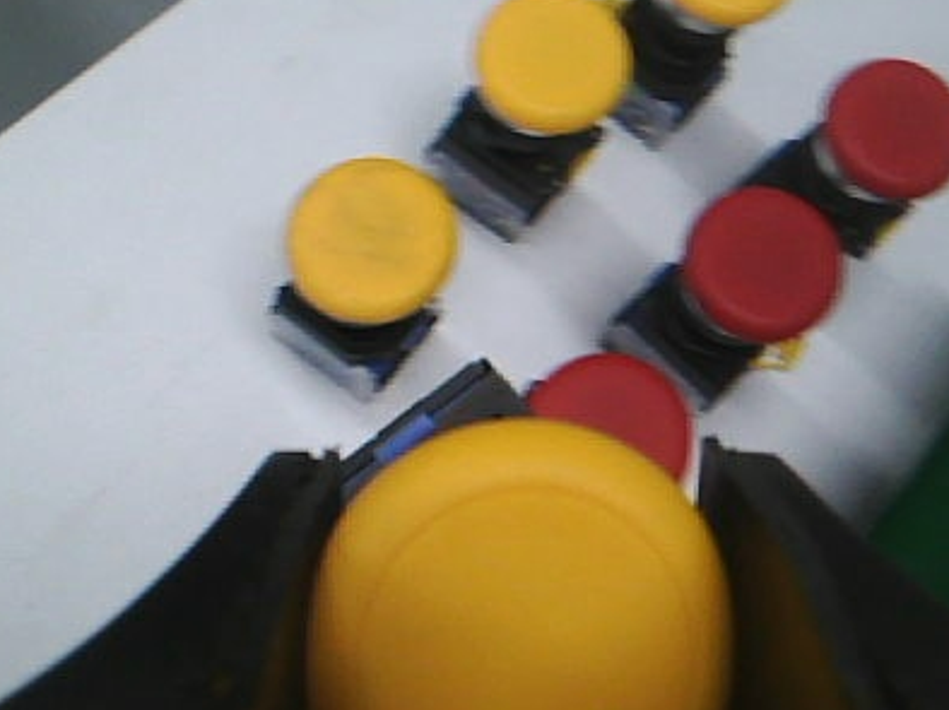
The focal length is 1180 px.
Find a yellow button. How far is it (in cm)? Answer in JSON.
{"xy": [516, 648], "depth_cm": 10.1}
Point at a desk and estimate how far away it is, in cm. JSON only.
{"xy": [30, 340], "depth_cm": 30.7}
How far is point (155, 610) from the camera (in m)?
0.086
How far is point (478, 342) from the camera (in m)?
0.329
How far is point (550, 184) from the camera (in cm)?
30.7
